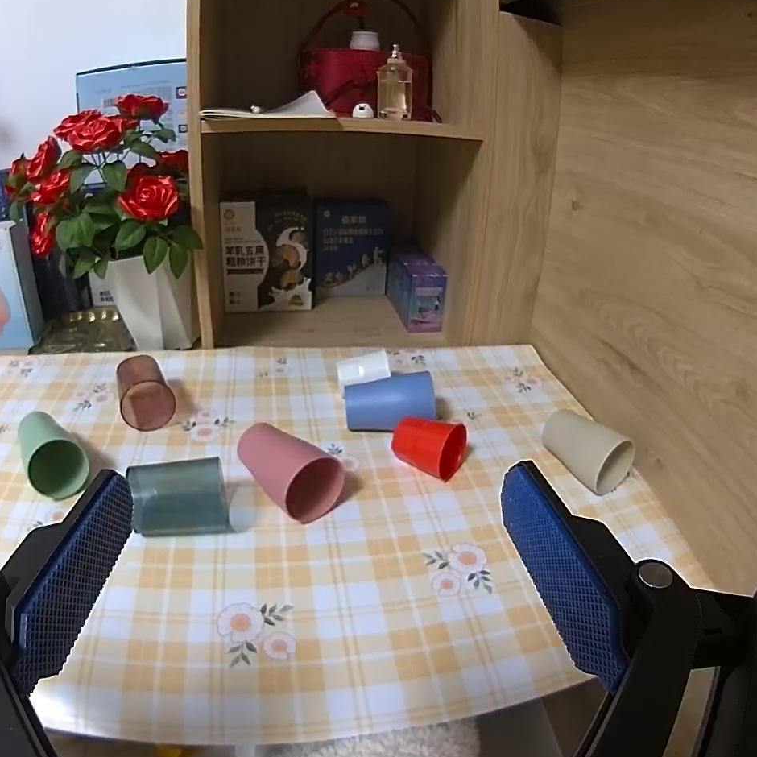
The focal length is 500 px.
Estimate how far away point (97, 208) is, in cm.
61.4
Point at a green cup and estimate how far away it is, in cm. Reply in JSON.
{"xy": [54, 461], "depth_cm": 49.0}
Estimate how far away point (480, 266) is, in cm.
75.1
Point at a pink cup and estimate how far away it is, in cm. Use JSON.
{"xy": [291, 461], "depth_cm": 44.8}
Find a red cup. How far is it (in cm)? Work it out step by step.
Position in the image: (434, 447)
Edges: (425, 471), (432, 420)
Span in pixels = √((432 - 425)² + (471 - 420)²) = 51 px
Real span ≈ 5.5 cm
Depth = focal length × real span / span in pixels = 500 × 5.5 / 51 = 53.9 cm
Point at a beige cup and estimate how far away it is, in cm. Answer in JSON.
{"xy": [591, 450], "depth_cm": 47.1}
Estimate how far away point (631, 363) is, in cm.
53.4
